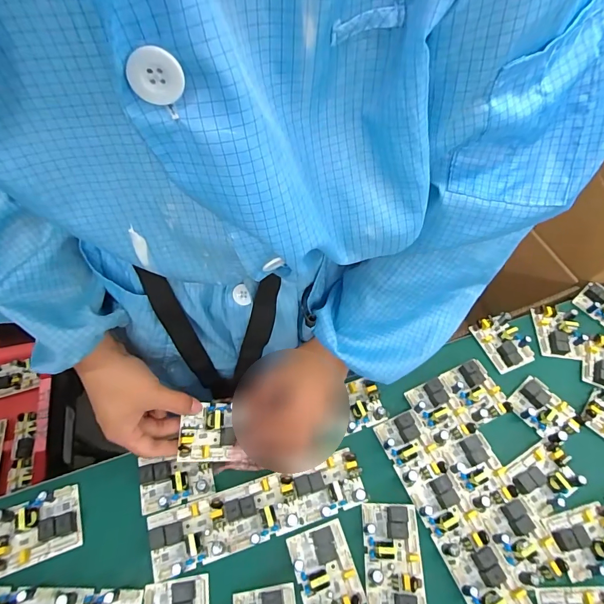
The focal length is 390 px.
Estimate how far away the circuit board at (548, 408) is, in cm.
51.6
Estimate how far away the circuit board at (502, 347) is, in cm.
56.7
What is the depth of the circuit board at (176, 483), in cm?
43.8
